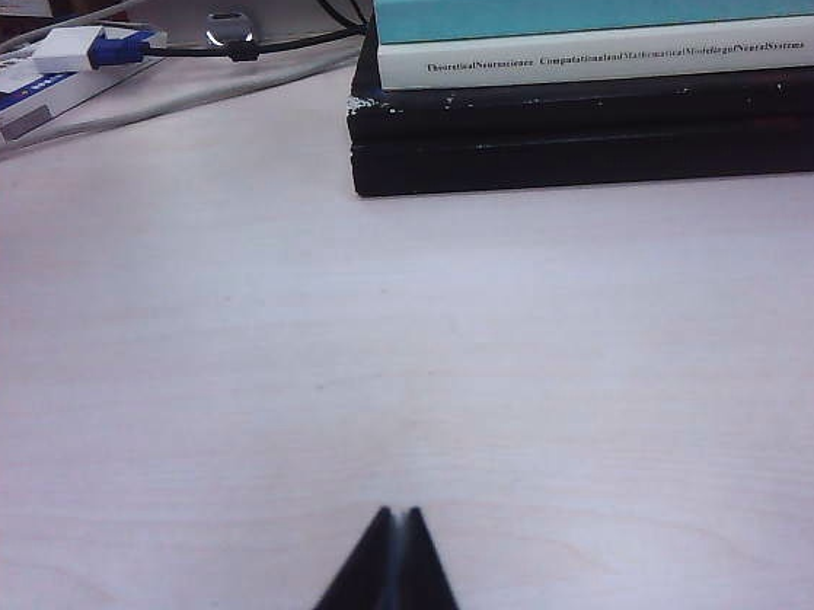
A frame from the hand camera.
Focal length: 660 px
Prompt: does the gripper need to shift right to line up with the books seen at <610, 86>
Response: Yes.

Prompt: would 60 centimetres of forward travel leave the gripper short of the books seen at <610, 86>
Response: No.

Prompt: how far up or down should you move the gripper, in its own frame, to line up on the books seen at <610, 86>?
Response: Down: 2.8 centimetres.

